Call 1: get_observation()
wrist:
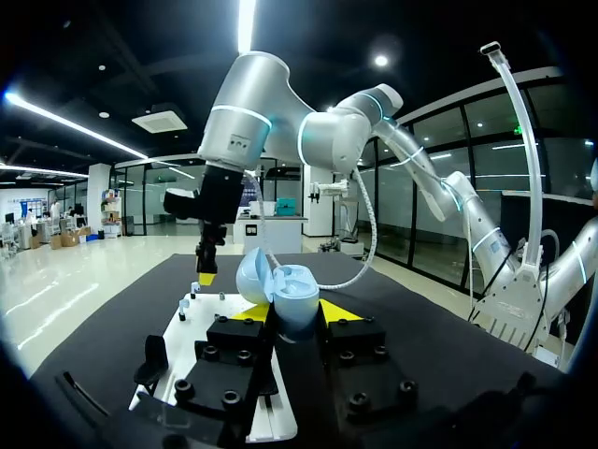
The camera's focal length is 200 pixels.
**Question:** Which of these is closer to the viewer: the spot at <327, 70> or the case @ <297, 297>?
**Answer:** case @ <297, 297>

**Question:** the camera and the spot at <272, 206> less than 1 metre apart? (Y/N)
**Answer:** N.

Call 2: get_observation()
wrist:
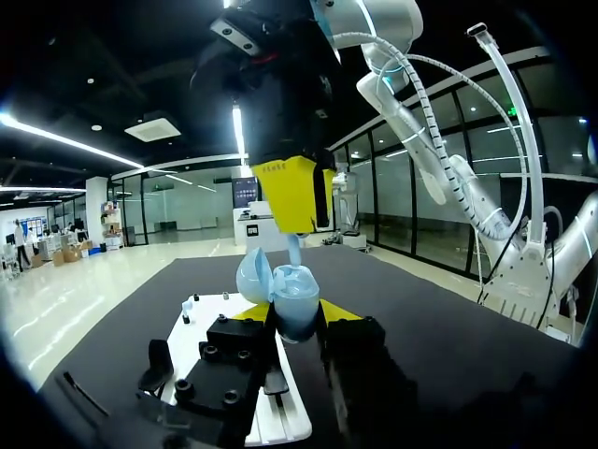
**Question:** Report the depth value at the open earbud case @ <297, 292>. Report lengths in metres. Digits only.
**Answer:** 0.10

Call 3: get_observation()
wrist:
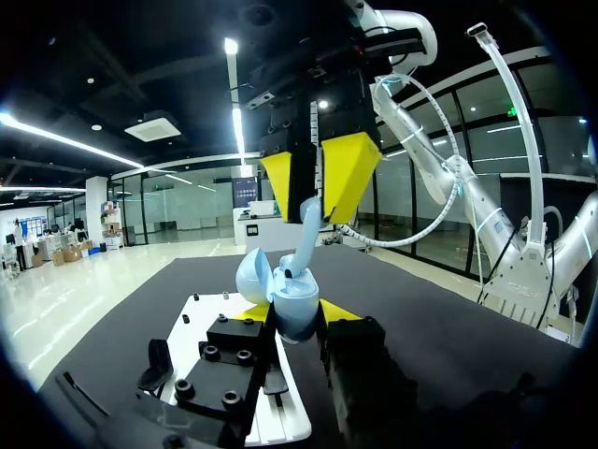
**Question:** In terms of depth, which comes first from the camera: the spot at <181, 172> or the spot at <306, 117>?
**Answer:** spot at <306, 117>

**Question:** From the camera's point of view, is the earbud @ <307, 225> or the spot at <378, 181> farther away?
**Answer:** spot at <378, 181>

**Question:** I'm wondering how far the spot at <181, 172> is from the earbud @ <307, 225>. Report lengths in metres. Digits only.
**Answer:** 5.25

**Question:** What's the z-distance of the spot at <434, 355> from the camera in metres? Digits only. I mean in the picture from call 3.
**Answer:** 0.15

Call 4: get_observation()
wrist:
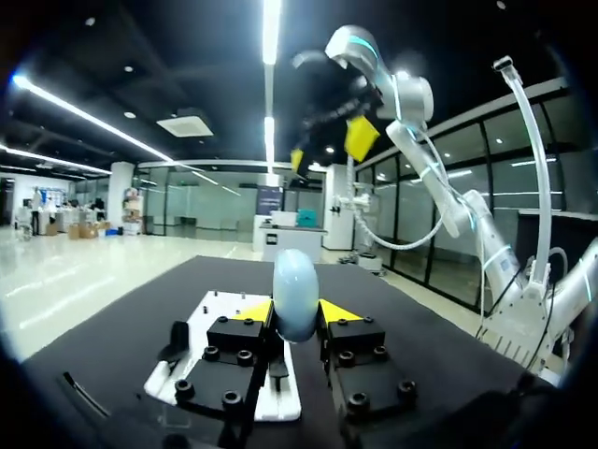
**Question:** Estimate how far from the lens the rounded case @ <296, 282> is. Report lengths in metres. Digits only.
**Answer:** 0.10

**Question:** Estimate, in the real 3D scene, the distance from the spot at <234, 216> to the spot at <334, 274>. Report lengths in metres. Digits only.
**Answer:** 4.39

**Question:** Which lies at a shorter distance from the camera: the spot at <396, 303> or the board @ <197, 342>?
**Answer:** board @ <197, 342>

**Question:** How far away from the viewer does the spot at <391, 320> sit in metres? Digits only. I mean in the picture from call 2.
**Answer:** 0.24

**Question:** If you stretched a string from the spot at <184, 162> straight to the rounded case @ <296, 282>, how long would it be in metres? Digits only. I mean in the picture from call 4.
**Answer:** 5.41

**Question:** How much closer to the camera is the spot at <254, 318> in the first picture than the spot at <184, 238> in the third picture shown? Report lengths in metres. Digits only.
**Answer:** 4.08

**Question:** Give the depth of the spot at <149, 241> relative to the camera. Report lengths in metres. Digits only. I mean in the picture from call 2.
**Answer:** 3.99

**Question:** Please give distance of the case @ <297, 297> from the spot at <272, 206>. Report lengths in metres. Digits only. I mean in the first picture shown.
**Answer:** 2.22

